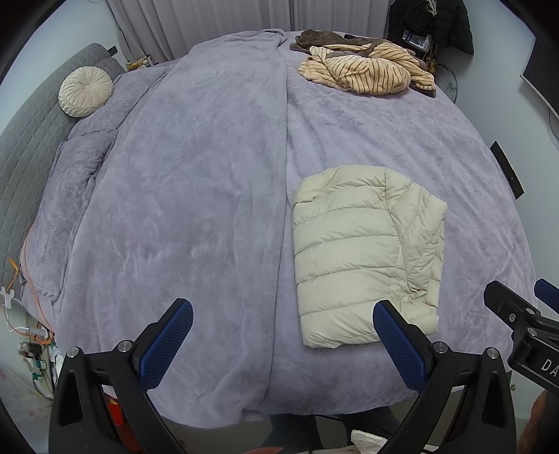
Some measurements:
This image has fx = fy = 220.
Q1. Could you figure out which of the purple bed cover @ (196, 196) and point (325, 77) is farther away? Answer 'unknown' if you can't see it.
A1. point (325, 77)

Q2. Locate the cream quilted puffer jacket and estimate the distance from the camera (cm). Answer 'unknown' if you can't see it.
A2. (363, 251), 33.5 cm

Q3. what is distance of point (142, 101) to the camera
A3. 75.7 cm

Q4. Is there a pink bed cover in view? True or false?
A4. false

